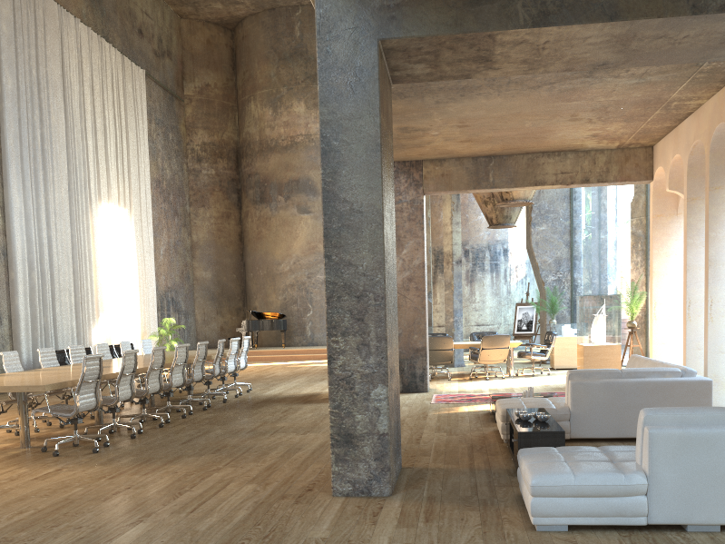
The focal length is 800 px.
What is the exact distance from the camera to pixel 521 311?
74.2 ft

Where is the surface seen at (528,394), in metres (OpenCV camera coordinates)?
(2.04, 1.50, 9.70)

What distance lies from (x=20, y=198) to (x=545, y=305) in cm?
1187

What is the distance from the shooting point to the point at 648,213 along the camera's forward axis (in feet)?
71.7

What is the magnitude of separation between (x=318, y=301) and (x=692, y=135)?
17525 millimetres

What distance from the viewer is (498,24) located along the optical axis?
5.81 metres

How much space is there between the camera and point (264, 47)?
28.1 m

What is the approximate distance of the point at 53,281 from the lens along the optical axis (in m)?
17.8

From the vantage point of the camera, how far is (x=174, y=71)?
2755cm

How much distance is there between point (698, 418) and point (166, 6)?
84.4ft

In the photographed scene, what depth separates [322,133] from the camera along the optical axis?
19.4 feet

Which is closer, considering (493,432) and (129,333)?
(493,432)

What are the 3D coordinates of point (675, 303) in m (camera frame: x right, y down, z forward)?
(5.05, 0.52, 13.02)

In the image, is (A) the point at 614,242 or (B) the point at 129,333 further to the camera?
(A) the point at 614,242

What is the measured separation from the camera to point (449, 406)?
37.0 ft

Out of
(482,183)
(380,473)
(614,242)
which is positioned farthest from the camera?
(614,242)

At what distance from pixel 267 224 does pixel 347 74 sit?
2220 cm

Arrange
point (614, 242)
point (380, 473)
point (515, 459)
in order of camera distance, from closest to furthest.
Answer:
point (380, 473), point (515, 459), point (614, 242)

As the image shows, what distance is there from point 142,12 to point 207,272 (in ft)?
27.5

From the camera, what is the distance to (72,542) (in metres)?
4.71

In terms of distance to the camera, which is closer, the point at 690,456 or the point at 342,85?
the point at 690,456

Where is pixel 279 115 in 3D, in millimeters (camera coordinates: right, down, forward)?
(-2779, -5165, 27762)

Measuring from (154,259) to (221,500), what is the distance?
19642 millimetres
